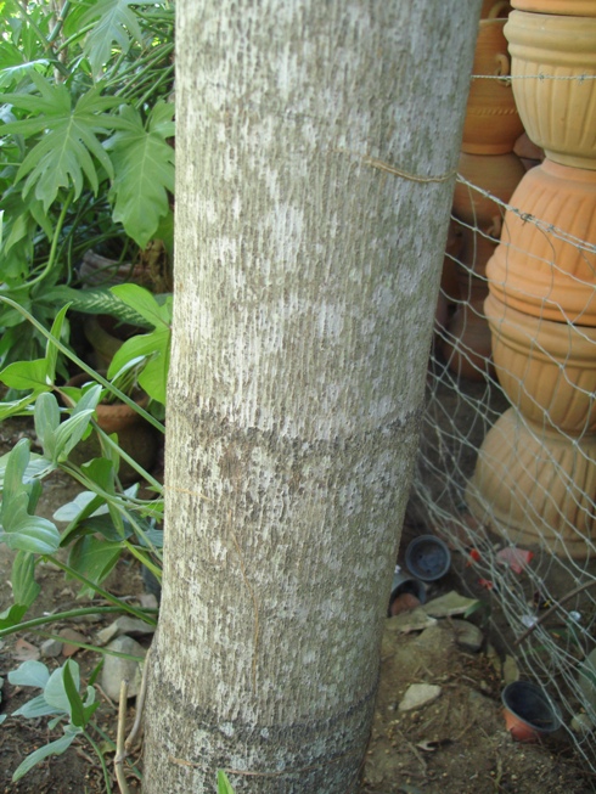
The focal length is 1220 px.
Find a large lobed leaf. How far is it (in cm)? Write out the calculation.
Position in the image: (142, 170)
Edges: (138, 243), (157, 103)
Apparent size = sqrt((157 - 138)^2 + (243 - 103)^2) = 141 px
Actual size ≈ 20.9 cm
Depth = focal length * actual size / apparent size = 1220 * 20.9 / 141 = 180.8 cm
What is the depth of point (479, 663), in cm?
175.1
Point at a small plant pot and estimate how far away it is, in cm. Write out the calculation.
Position in the image: (125, 432)
Edges: (69, 381), (150, 469)
Apparent size = sqrt((150 - 69)^2 + (469 - 381)^2) = 120 px
Actual size ≈ 19.6 cm
Depth = focal length * actual size / apparent size = 1220 * 19.6 / 120 = 199.3 cm
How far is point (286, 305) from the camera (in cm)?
102.5
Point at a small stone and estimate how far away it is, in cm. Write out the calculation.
Position in the image: (123, 668)
Edges: (116, 700), (130, 637)
Apparent size = sqrt((130 - 116)^2 + (700 - 637)^2) = 65 px
Actual size ≈ 8.7 cm
Depth = focal length * actual size / apparent size = 1220 * 8.7 / 65 = 163.3 cm
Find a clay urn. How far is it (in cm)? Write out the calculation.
Position in the image: (490, 95)
Edges: (490, 153), (492, 20)
Apparent size = sqrt((492 - 490)^2 + (153 - 20)^2) = 133 px
Actual size ≈ 23.2 cm
Depth = focal length * actual size / apparent size = 1220 * 23.2 / 133 = 212.8 cm
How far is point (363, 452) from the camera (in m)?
1.078
